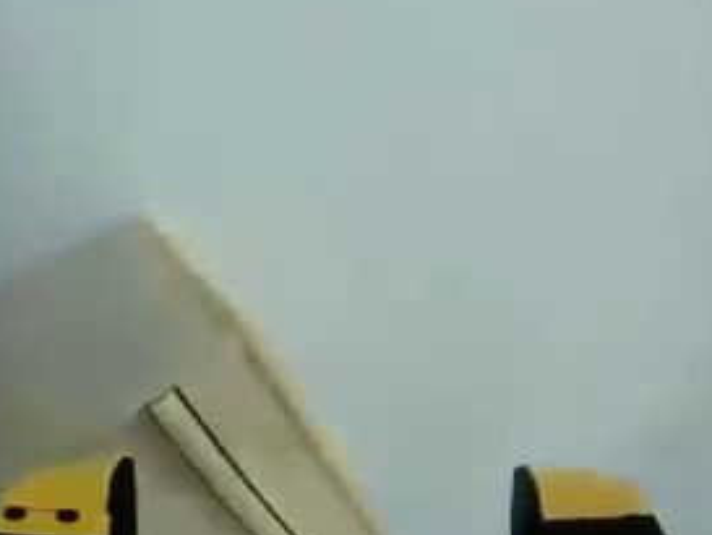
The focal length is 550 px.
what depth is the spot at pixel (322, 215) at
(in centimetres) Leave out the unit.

38.5

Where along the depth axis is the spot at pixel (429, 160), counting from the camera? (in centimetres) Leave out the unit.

42.4

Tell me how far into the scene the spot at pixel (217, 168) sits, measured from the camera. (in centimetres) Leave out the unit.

33.9

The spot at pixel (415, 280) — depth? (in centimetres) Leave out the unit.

44.5

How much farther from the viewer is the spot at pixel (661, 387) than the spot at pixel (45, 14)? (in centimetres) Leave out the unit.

49.1

